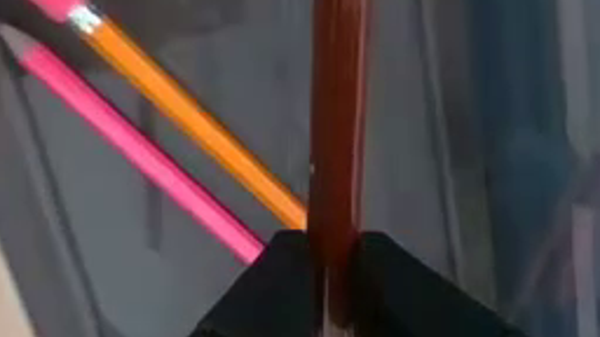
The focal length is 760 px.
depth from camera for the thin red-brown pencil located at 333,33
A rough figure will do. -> 9 cm.
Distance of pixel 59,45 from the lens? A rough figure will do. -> 20 cm.
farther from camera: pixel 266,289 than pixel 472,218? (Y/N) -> N.
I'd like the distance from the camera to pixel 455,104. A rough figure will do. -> 24 cm.
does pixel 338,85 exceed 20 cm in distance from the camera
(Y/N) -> N.
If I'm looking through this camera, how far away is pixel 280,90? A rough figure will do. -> 23 cm.
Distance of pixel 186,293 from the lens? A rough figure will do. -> 24 cm.
